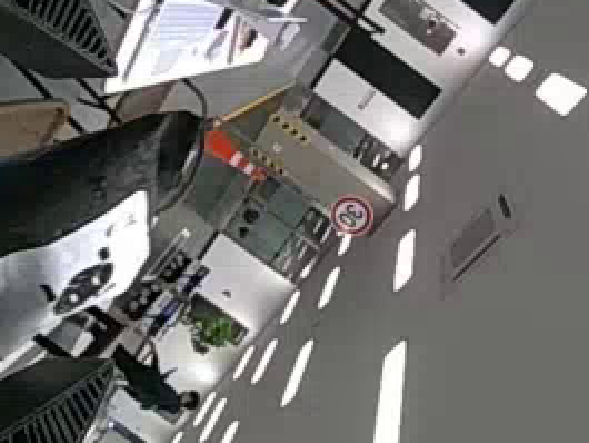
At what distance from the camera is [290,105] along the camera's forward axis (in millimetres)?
9288

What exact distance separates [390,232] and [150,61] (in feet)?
20.845

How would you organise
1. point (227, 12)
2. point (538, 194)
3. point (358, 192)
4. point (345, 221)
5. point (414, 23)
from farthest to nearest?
point (414, 23) > point (358, 192) > point (345, 221) > point (538, 194) > point (227, 12)

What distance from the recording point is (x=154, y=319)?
8.354m

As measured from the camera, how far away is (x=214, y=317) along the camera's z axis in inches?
408.65

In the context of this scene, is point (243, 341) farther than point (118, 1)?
Yes

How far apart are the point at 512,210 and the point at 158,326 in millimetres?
6358

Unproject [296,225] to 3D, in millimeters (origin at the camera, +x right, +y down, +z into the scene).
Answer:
(43, 97, 10826)

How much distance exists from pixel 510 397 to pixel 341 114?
8236 mm

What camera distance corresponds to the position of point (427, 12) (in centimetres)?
914.7

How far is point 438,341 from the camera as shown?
144.56 inches

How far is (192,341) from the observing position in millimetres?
10045

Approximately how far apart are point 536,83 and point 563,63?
39.8 cm

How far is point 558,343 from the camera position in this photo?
8.033 feet

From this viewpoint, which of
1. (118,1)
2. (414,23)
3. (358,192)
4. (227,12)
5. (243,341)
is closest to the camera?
(227,12)

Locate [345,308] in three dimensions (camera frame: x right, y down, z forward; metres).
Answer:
(0.705, 1.204, 6.699)

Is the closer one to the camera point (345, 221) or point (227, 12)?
point (227, 12)

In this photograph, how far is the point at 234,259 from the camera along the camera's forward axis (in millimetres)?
10929

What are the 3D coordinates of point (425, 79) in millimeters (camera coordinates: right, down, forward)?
(2598, -2832, 9525)

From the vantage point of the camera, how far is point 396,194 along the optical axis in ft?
28.320

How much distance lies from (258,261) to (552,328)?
869.3 cm

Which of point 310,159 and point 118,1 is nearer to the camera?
point 118,1

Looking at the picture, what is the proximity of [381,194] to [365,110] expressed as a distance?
8.851ft
